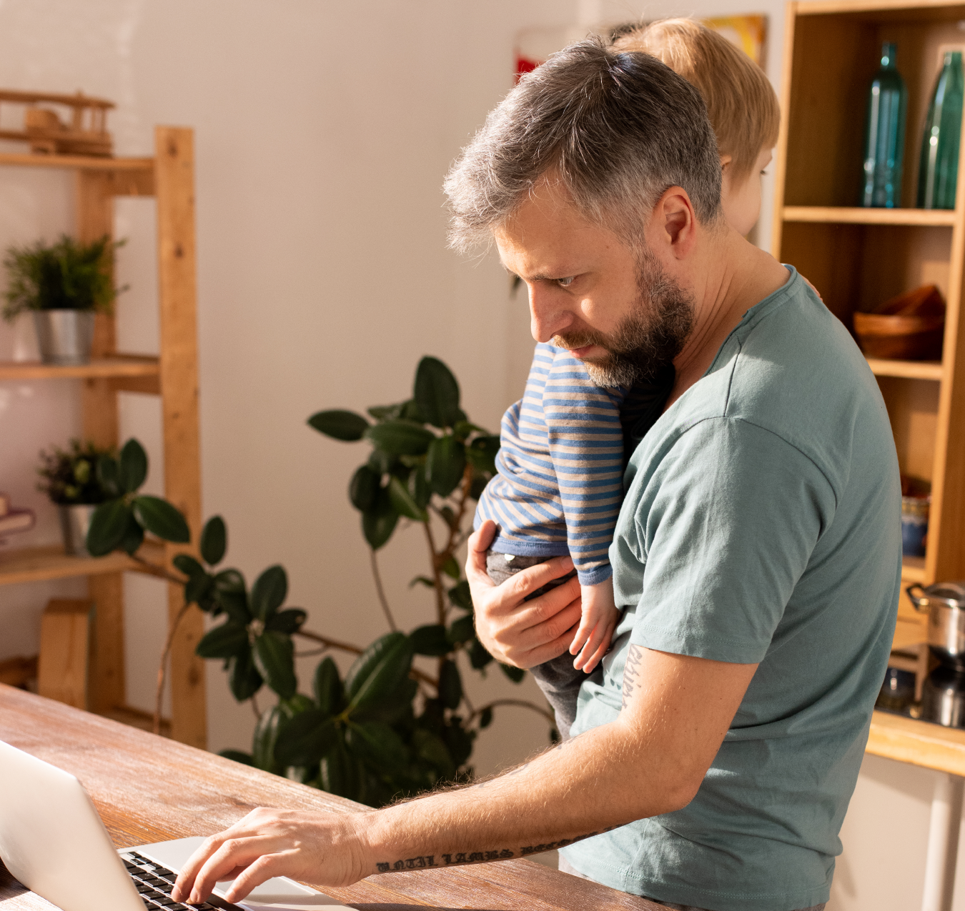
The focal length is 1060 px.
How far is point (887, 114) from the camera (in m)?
2.37
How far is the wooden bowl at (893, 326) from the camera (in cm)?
237.5
